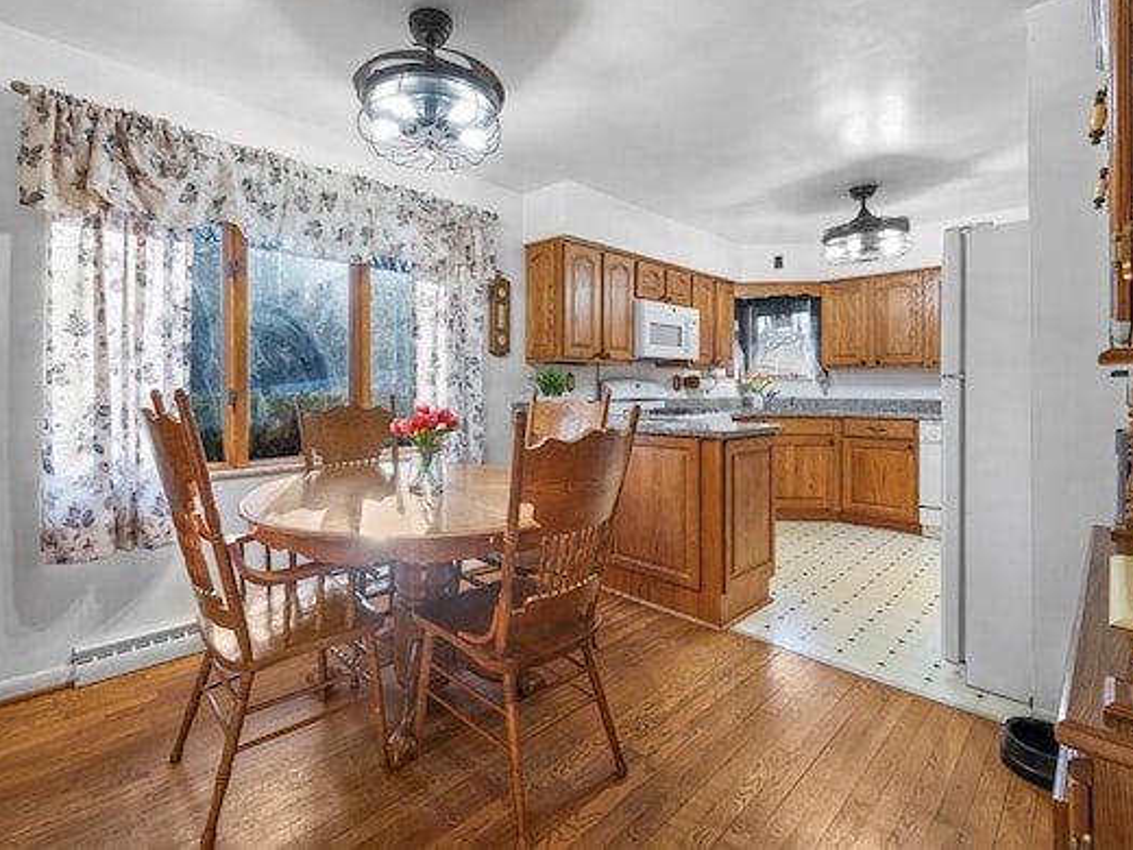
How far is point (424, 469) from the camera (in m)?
2.043
